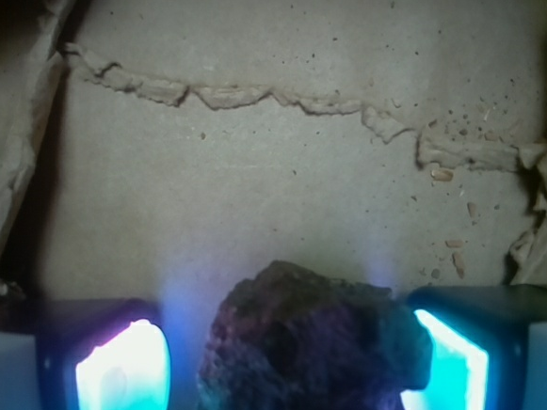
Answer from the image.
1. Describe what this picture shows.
A dark, rough, rock-like lump sits between two gripper fingers with glowing cyan and pinkish pads, over a greyish-beige surface with a torn, ragged ridge and scattered crumbs.
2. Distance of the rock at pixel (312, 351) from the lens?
That's 3.9 centimeters.
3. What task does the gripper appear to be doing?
Grasping a rough, rock-like object
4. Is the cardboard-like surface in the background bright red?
No, the surface is a dull greyish beige.
